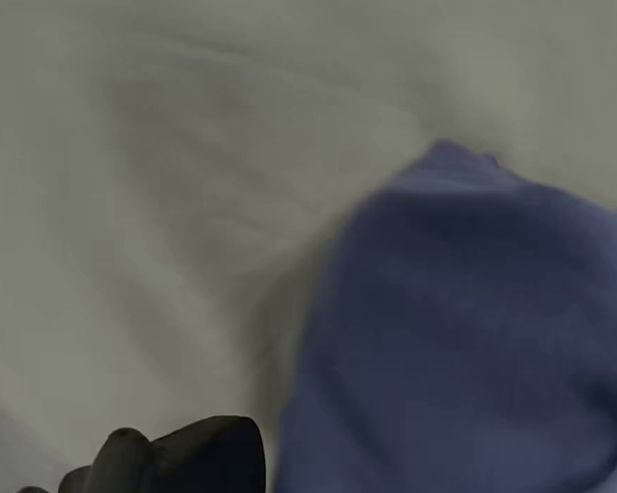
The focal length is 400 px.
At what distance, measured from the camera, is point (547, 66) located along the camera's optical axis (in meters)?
0.119

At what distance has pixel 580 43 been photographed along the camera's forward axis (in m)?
0.116

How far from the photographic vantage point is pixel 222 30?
0.429ft

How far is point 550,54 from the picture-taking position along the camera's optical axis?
0.118m

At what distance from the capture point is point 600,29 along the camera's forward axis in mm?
114

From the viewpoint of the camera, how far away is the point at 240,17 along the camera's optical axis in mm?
129

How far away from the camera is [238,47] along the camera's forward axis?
0.132 metres

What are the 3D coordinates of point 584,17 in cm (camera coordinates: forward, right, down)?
(11.4, 10.2, -9.5)

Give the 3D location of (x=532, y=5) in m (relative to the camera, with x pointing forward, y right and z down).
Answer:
(0.117, 0.078, -0.095)

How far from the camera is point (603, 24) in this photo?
113 millimetres

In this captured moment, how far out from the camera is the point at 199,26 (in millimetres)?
132
